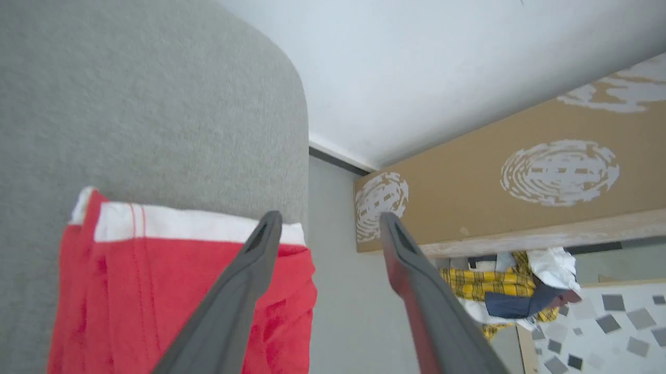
Query: Tell me the distance from the viewpoint to the surface at 509,21.
Options: 8 inches | 15 inches
Result: 15 inches
Query: is the surface at 381,54 closer than 25 inches to the camera
Options: Yes | No
Result: Yes
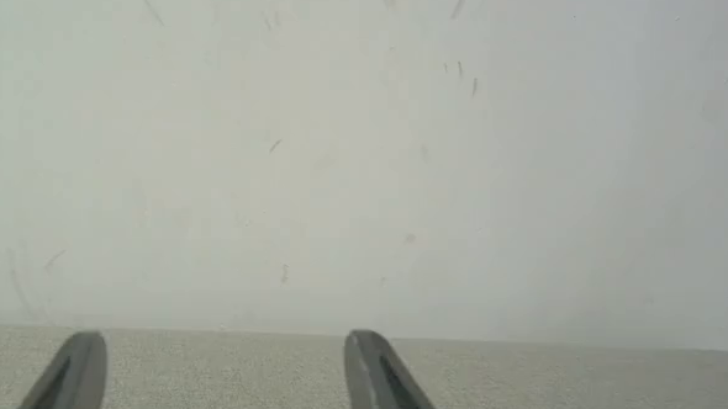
Query: Tell me the distance from the viewpoint to the surface at 322,308.
Options: 7 inches | 26 inches | 14 inches
Result: 26 inches
Query: is the surface at 242,295 closer than 20 inches to the camera
Options: No | Yes
Result: No
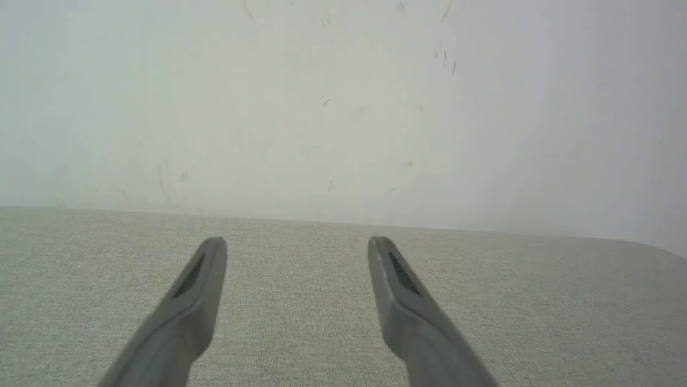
Query: Tell me the distance from the viewpoint to the surface at 284,194.
Options: 24 inches | 66 inches | 40 inches | 112 inches
Result: 24 inches
Query: is the surface at 545,302 closer than 6 inches to the camera
Options: No | Yes
Result: No
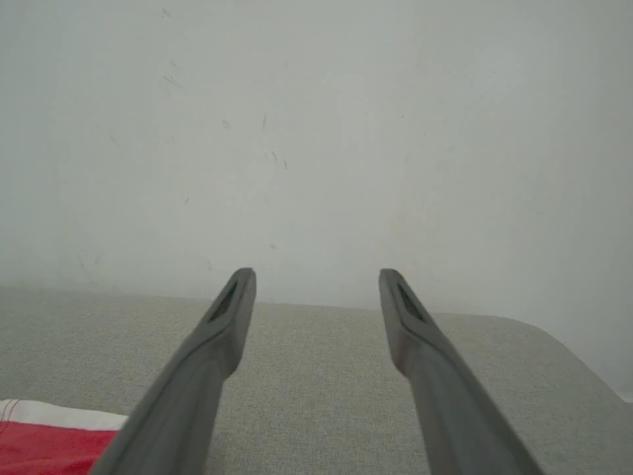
Query: Tell me the distance from the viewpoint to the surface at 304,57.
Options: 21 inches | 6 inches | 9 inches | 13 inches
Result: 21 inches
Query: is the surface at 313,68 closer than 9.1 inches to the camera
Options: No | Yes
Result: No
